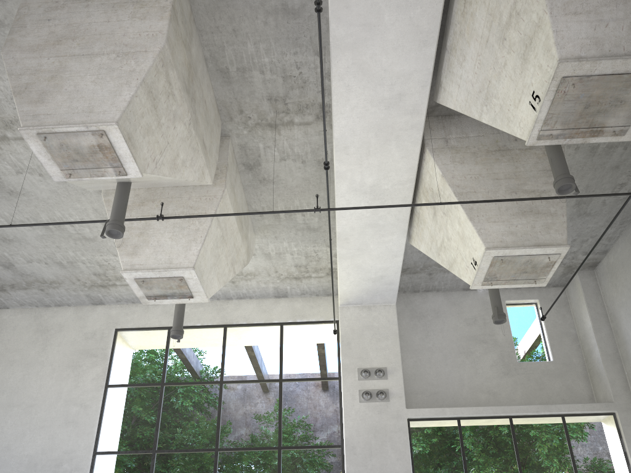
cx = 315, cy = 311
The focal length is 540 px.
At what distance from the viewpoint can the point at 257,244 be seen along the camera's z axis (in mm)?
12364

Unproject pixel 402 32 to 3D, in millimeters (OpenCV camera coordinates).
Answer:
(1126, -3601, 6987)

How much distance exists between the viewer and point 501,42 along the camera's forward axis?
6077 mm

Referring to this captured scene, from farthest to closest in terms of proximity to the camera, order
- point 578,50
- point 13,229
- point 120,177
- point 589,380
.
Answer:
1. point 589,380
2. point 13,229
3. point 120,177
4. point 578,50

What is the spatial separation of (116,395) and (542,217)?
2136 centimetres

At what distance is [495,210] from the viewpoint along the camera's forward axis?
26.8 feet

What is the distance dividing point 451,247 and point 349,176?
6.96 ft

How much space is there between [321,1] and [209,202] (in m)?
3.92

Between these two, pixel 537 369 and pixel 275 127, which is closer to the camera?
pixel 275 127

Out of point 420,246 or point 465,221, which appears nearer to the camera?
point 465,221

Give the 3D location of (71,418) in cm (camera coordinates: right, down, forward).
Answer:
(-600, 262, 1329)

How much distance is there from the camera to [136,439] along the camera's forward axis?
2704cm

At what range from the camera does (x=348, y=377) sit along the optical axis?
12557 mm

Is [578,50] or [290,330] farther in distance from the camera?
[290,330]

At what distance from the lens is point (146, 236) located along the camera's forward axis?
855 cm

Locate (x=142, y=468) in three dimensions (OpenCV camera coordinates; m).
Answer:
(-8.78, 7.93, 27.40)

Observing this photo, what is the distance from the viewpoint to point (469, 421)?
89.4ft

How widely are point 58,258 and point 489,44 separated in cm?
1051

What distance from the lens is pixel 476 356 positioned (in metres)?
13.5

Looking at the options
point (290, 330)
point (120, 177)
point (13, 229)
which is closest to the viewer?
point (120, 177)

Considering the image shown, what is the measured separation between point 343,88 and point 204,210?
286cm

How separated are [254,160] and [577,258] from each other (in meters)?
8.22

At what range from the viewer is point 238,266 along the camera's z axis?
10.4m
